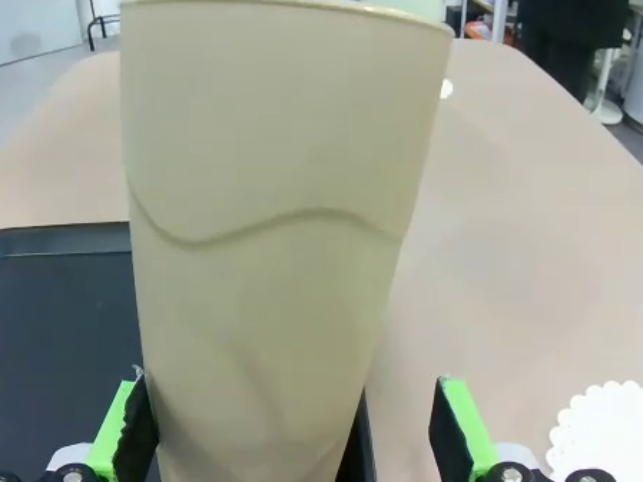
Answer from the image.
Input: Is it the case that the cup seen at (265, 249) is closer to the camera than the point at (582, 446)? Reply YES or NO.
Output: YES
Input: What's the camera depth reading for the point at (484, 316)? Round it.
Output: about 26 centimeters
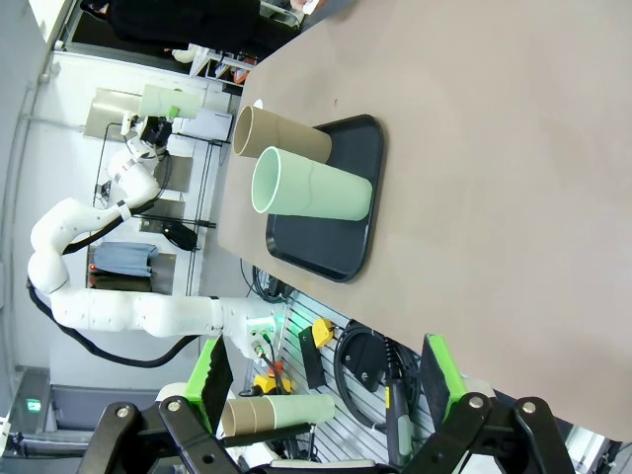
Input: Is it the case that the table seen at (494, 148) is closer to the camera than the point at (622, 341)? Reply YES or NO.
Output: NO
Input: What's the camera depth reading for the point at (139, 94)? Round it.
Output: about 353 centimeters
